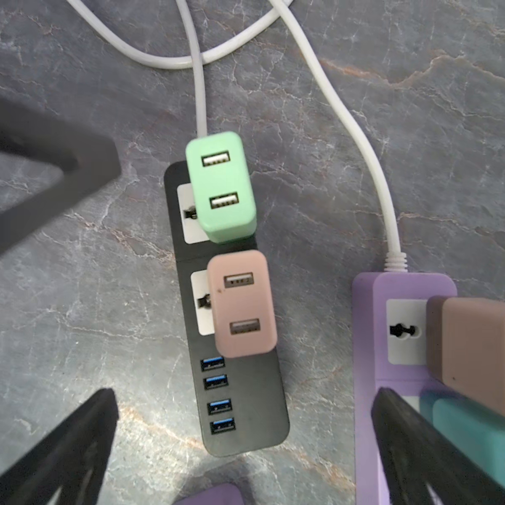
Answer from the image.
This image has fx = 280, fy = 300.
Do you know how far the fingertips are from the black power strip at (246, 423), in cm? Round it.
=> 7 cm
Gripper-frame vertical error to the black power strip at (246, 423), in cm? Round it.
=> 7 cm down
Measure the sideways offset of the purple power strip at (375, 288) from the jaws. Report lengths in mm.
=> 78 mm right
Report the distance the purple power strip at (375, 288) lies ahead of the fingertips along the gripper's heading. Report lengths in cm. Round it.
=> 7 cm
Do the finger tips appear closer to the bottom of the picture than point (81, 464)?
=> no
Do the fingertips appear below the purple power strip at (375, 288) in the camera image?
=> yes
